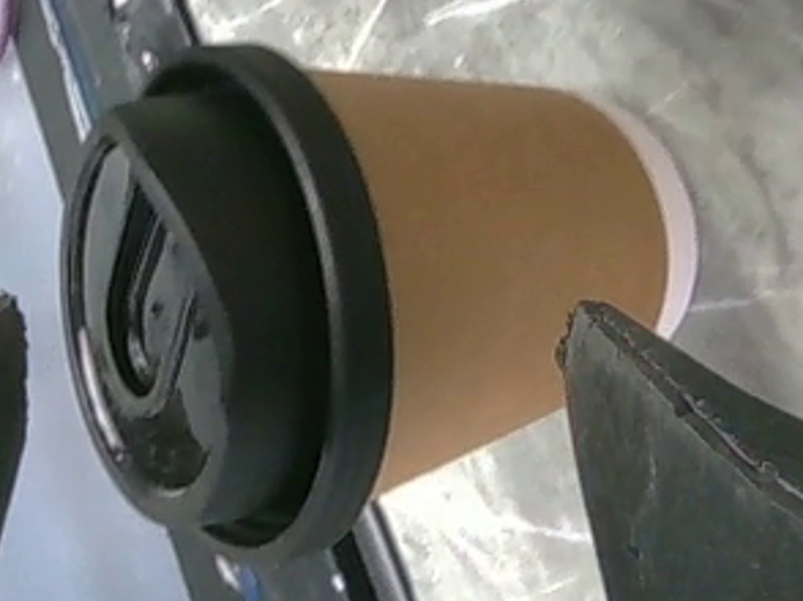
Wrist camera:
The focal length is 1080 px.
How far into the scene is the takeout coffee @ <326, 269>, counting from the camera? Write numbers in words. Fifteen centimetres
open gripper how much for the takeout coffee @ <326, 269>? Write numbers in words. Eight centimetres
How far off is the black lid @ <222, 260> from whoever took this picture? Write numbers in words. Fifteen centimetres
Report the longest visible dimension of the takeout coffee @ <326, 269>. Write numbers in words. Eleven centimetres
